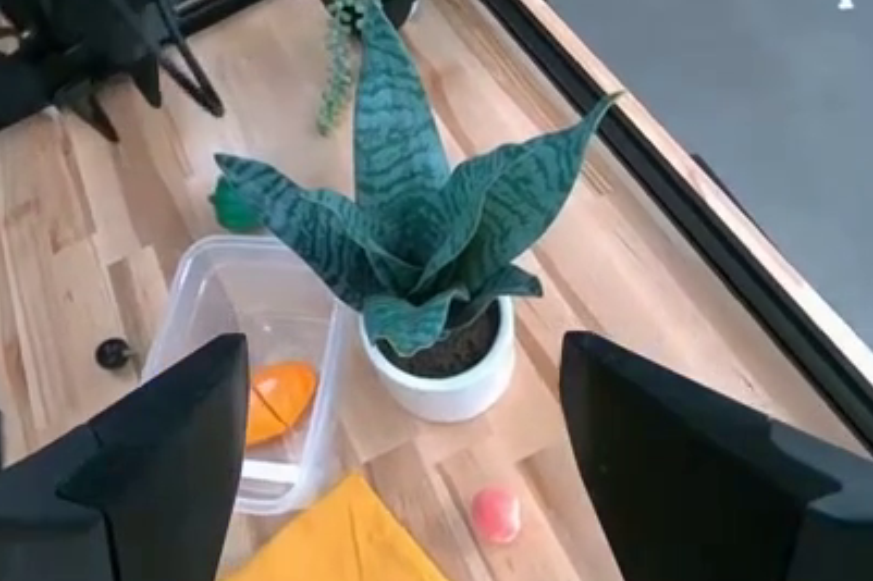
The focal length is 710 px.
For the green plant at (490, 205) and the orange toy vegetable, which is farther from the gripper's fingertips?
orange toy vegetable

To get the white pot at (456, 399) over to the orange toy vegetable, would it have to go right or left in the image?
left

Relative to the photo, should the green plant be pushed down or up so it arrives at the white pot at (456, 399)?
down

